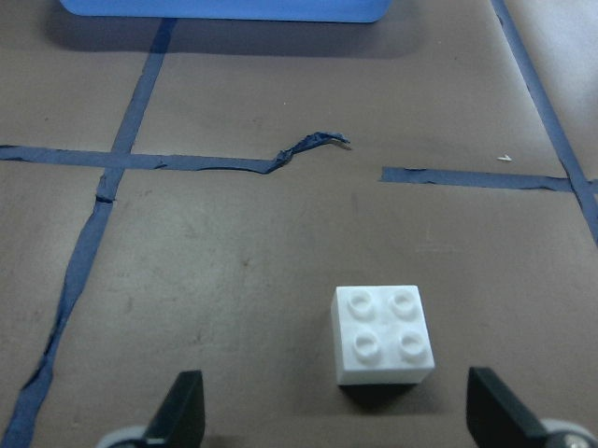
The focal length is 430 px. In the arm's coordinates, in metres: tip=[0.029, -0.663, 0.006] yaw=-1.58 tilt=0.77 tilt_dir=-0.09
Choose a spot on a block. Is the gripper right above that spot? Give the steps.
Block: pixel (383, 334)
Going straight down, the gripper lands at: (332, 380)
Error right in the picture ≈ 0.016 m
Error up in the picture ≈ 0.010 m
Picture right, in the arm's axes = (cos(yaw), sin(yaw)) = (cos(-1.58), sin(-1.58)) = (-0.009, -1.000)
Picture up, in the arm's axes = (-sin(yaw), cos(yaw)) = (1.000, -0.009)
Move = error right × picture right + error up × picture up = 0.016 × (-0.009, -1.000) + 0.010 × (1.000, -0.009) = (0.010, -0.016) m
Goal = tip + move = (0.029, -0.663) + (0.010, -0.016) = (0.039, -0.679) m
Distance to move = √(0.010² + (-0.016)²) = 0.019 m
Lined up (within 0.02 m)? 0.019 < 0.02, so yes
